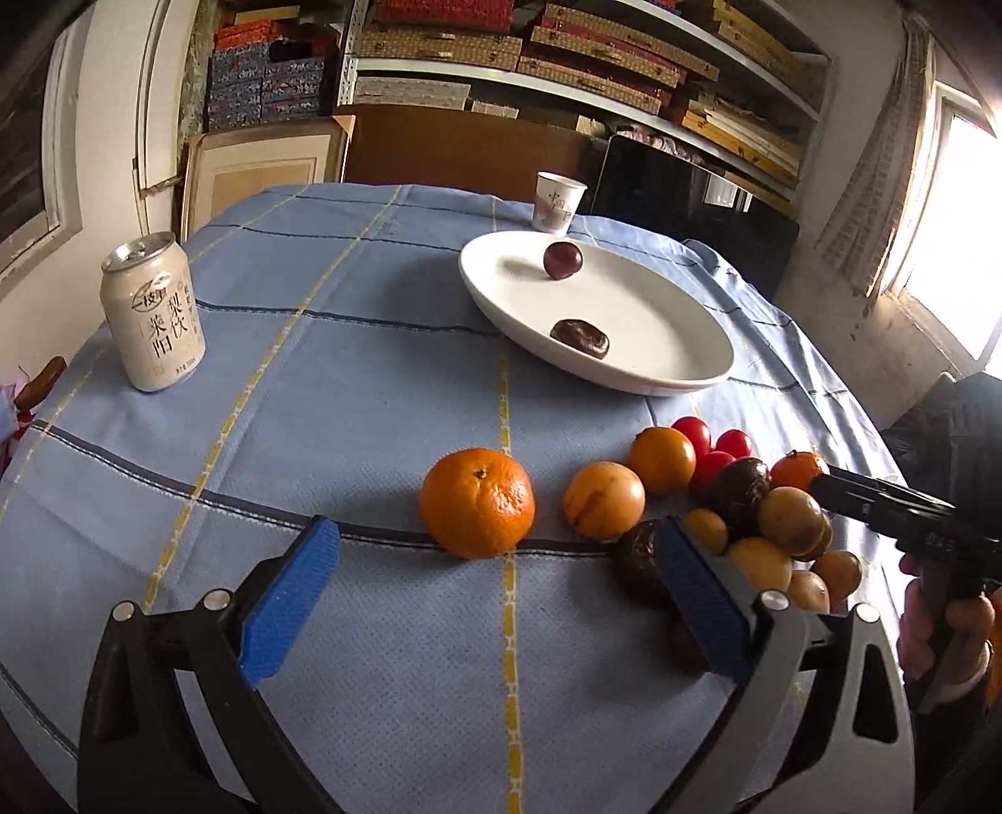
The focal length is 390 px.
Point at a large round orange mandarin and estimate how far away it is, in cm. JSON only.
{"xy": [478, 503], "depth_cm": 14.0}
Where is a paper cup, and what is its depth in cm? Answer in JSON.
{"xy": [558, 204], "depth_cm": 47.5}
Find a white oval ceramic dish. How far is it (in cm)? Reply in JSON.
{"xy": [677, 351], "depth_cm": 32.4}
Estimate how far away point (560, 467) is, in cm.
20.9
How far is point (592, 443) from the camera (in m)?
0.227
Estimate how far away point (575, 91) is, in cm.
95.4
